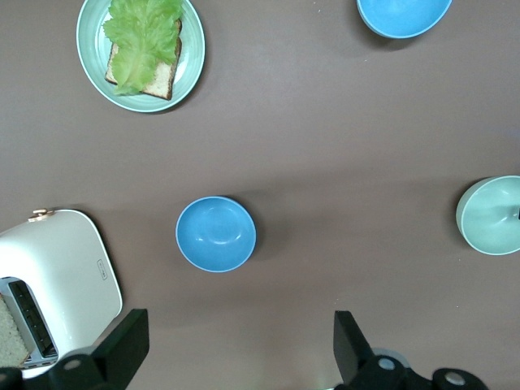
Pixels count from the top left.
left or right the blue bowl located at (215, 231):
Left.
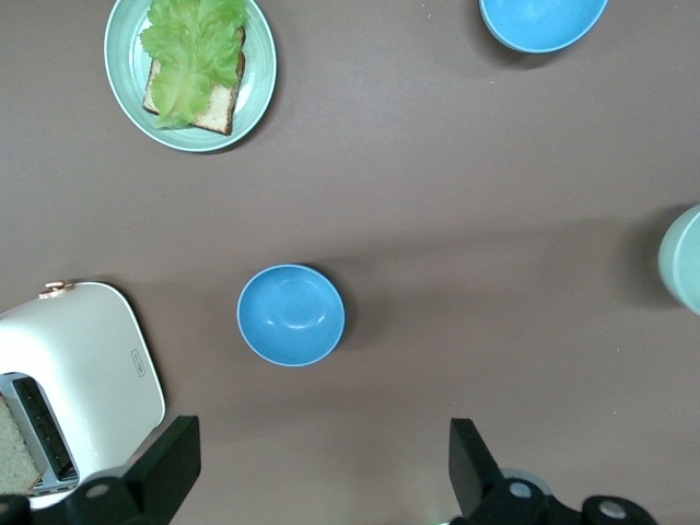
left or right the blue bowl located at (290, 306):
Left.
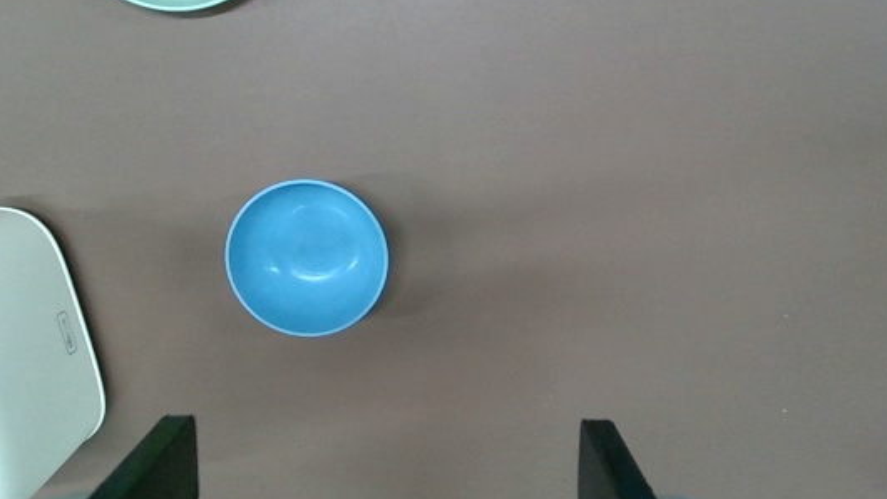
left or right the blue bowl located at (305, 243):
Left.
